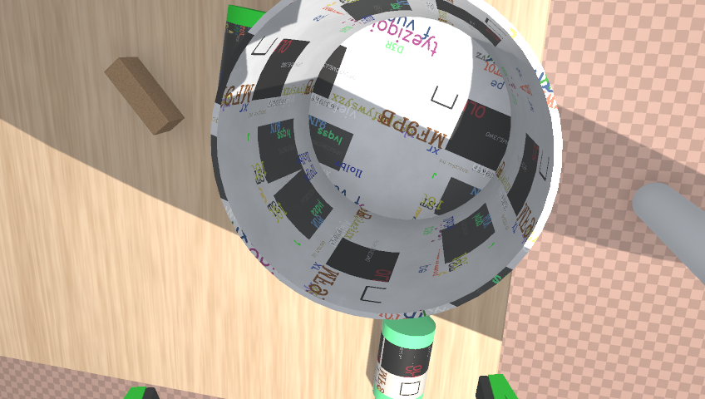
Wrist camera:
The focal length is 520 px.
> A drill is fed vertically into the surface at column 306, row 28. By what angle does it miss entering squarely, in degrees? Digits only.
85
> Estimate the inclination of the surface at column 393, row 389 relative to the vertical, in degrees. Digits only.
82
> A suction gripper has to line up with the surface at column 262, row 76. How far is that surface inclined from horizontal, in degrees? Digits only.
85
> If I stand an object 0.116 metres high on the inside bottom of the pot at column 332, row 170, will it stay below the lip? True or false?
true
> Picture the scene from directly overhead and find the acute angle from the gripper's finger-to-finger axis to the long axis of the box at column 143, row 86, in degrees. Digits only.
54
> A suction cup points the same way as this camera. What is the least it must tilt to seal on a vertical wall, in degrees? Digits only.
70
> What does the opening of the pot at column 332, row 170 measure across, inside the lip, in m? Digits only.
0.234
